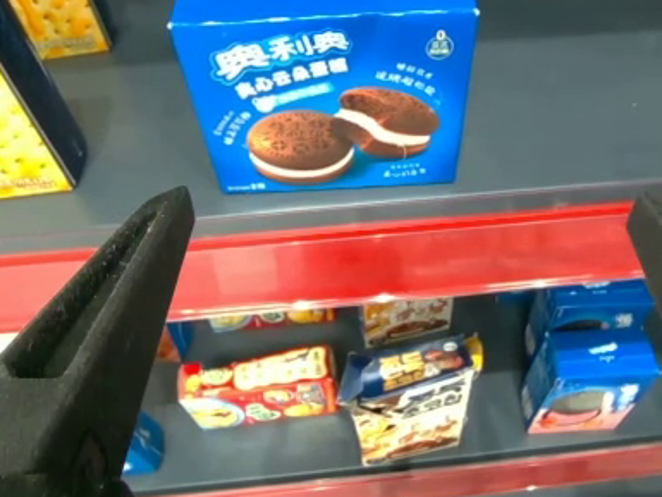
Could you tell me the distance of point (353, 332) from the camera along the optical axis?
66.3 cm

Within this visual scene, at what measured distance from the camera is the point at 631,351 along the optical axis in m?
0.517

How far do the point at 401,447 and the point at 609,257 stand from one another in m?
0.371

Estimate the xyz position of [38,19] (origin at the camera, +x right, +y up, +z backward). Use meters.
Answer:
(-0.170, 0.133, -0.335)

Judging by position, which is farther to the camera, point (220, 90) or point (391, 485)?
point (391, 485)

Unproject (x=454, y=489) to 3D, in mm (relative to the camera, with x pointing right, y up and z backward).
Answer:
(136, -263, -608)

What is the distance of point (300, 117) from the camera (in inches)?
9.48

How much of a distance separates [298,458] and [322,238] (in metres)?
0.423

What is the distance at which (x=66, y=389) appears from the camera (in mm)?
78

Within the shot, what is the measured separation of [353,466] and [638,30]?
486mm

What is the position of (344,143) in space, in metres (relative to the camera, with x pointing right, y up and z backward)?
(0.007, 0.047, -0.251)

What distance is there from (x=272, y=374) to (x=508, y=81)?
38.8 cm

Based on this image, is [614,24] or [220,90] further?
[614,24]

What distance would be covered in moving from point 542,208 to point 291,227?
0.393ft

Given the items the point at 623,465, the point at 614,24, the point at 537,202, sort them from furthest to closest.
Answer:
the point at 623,465 → the point at 614,24 → the point at 537,202

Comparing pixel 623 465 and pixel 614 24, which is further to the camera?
pixel 623 465

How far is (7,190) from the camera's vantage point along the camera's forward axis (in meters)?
0.281

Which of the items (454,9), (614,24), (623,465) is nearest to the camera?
(454,9)

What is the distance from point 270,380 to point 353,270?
0.343 metres

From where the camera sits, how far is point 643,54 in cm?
31.6

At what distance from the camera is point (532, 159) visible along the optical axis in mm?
274

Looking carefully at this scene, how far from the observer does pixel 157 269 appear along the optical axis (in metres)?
0.108

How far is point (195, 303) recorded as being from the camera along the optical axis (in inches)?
10.91
